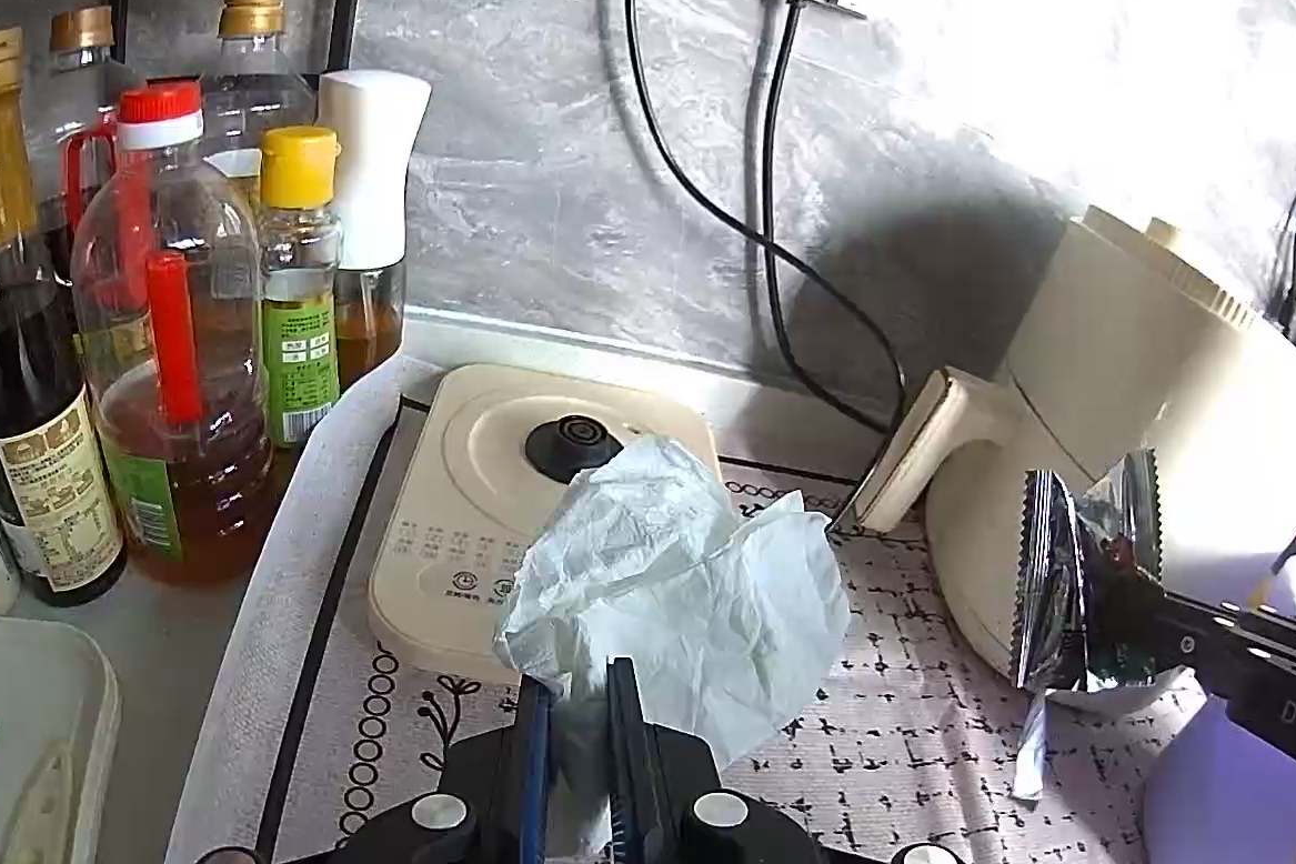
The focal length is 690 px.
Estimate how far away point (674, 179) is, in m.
0.365
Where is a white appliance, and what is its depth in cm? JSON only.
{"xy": [475, 496], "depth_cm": 33.2}
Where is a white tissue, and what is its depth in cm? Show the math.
Pixel: (729, 612)
Endpoints: (566, 494), (734, 758)
Apparent size = √((734 − 566)² + (758 − 494)²) = 313 px
Physical size ≈ 6.6 cm
Depth = focal length × physical size / apparent size = 690 × 6.6 / 313 = 14.5 cm
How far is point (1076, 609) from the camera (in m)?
0.161
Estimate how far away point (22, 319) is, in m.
0.186
